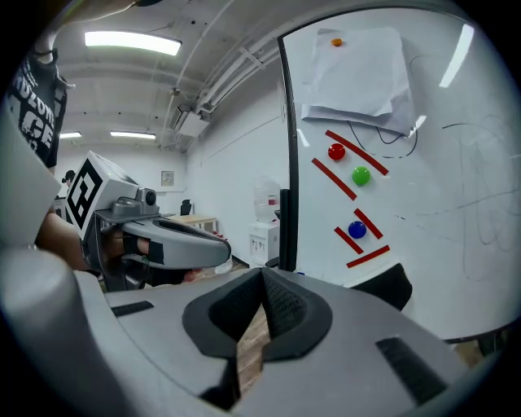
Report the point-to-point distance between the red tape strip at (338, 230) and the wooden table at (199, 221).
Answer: Approximately 2471mm
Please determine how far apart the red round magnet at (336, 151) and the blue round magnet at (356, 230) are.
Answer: Approximately 137mm
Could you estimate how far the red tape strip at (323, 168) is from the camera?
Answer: Approximately 210mm
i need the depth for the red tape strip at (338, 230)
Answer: Approximately 199mm
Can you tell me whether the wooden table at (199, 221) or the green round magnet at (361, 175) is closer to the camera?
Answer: The green round magnet
